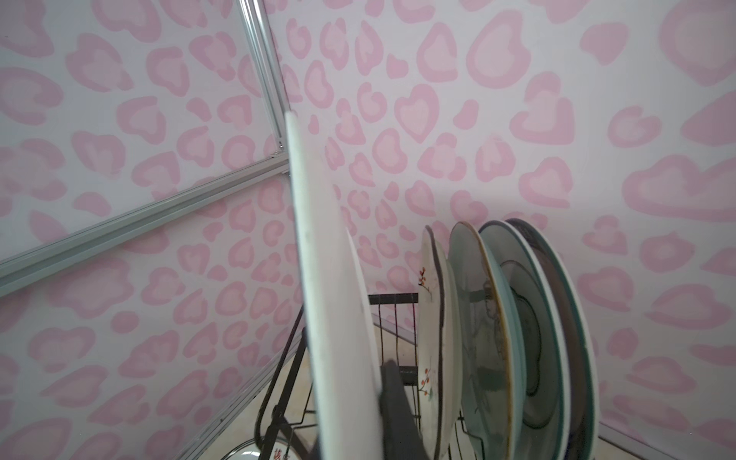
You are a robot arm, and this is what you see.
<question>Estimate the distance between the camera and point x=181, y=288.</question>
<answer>About 0.473 m.</answer>
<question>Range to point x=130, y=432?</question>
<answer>About 0.451 m.</answer>
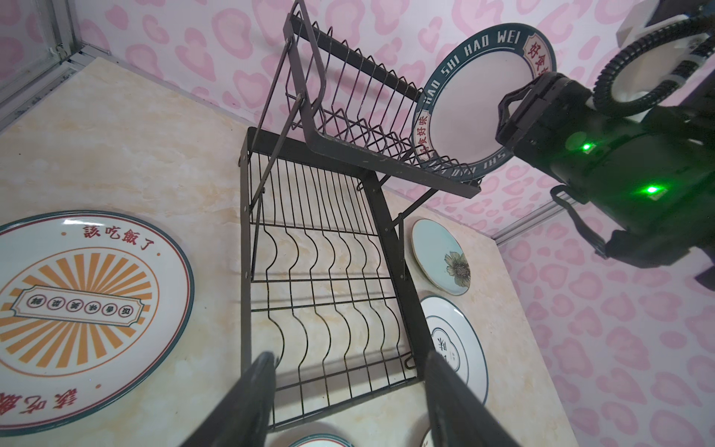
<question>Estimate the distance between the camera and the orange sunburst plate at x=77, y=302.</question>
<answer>About 0.260 m.</answer>
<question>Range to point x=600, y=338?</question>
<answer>About 0.638 m.</answer>
